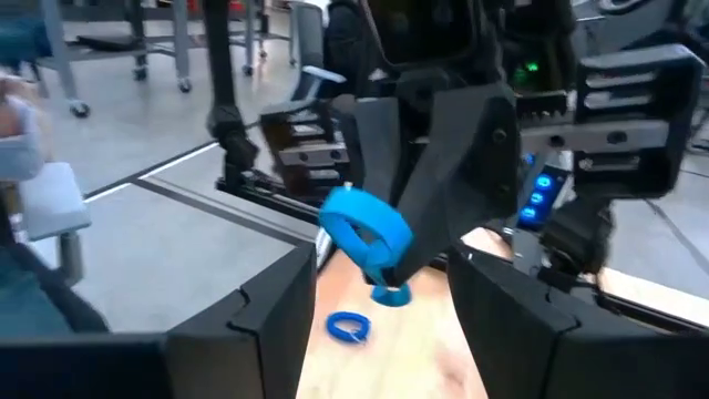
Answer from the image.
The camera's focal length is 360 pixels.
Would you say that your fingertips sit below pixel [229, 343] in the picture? no
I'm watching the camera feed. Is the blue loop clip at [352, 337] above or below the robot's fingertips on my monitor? below
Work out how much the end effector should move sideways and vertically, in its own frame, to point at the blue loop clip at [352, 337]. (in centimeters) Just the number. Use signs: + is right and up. (-1.1, -27.6)
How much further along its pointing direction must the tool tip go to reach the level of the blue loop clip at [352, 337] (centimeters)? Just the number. 27.5
